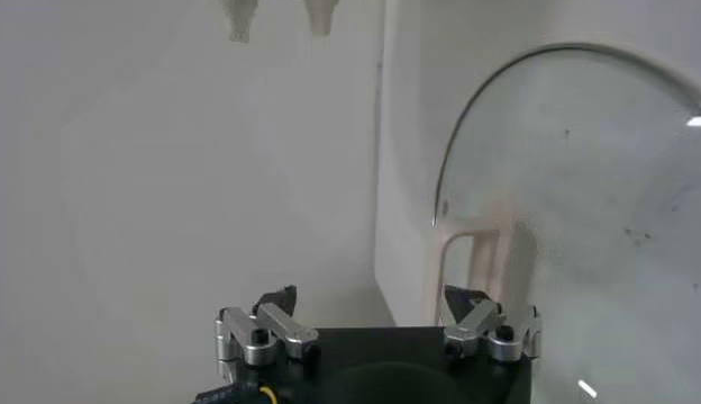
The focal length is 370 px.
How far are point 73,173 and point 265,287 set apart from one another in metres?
0.346

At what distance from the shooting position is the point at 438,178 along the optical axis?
0.385 metres

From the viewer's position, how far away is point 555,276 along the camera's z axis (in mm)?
221

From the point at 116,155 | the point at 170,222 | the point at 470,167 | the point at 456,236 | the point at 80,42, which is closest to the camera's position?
the point at 470,167

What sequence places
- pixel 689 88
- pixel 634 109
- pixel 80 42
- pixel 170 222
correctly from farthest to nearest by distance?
1. pixel 170 222
2. pixel 80 42
3. pixel 634 109
4. pixel 689 88

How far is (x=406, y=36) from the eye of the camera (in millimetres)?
467

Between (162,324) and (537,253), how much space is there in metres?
0.640

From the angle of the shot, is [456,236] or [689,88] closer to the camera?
[689,88]

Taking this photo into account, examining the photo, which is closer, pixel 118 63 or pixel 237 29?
pixel 237 29

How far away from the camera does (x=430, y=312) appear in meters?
0.405

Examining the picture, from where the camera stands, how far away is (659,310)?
160mm

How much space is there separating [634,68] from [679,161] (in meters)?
0.048

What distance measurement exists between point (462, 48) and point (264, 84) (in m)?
0.330

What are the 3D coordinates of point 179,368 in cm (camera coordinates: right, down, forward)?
(-32.0, 31.0, 68.1)

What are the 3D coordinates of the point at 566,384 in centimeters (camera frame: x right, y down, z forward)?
(12.8, 10.8, 21.5)

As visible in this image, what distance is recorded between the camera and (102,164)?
54.9 cm

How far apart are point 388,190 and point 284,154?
0.177 meters

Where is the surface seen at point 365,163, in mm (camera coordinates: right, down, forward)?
(26, -65, 630)

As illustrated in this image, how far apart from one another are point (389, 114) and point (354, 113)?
72mm

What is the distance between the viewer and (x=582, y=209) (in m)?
0.200

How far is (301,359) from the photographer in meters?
0.153

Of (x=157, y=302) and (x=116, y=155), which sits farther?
(x=157, y=302)

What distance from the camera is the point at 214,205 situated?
0.602 m
